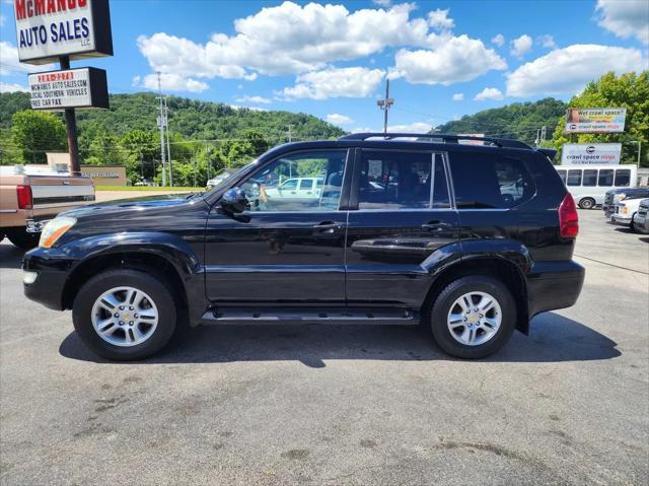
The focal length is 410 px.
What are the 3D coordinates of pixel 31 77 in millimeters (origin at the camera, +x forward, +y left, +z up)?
(13344, 9551, 5396)

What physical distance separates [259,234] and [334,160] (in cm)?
94

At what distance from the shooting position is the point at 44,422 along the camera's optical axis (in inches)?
104

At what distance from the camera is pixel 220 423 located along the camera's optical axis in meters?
2.67

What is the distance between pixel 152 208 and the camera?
11.3 feet

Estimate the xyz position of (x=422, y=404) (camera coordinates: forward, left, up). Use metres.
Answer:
(2.95, -0.71, -1.16)

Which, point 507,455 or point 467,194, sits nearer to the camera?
point 507,455

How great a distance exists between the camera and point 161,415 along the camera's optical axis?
2.75 metres

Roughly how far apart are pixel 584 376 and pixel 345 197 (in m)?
2.51

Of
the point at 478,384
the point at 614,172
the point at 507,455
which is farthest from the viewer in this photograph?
the point at 614,172

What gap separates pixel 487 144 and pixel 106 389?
3904 mm

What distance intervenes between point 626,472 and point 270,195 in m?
3.04

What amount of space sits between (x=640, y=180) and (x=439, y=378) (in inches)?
2264

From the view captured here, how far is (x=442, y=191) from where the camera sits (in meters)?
3.60

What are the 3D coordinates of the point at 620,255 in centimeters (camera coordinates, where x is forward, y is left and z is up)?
(927, -671, -28)

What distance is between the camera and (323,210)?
3.53 metres

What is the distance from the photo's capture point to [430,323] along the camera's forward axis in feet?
12.1

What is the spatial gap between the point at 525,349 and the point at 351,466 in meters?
2.48

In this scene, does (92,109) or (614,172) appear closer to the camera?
(92,109)

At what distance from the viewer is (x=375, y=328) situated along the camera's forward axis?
4.45 meters

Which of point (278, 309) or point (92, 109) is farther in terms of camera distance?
point (92, 109)

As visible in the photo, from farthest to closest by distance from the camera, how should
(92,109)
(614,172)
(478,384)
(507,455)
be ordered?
(614,172) > (92,109) > (478,384) > (507,455)

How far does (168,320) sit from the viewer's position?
3473mm
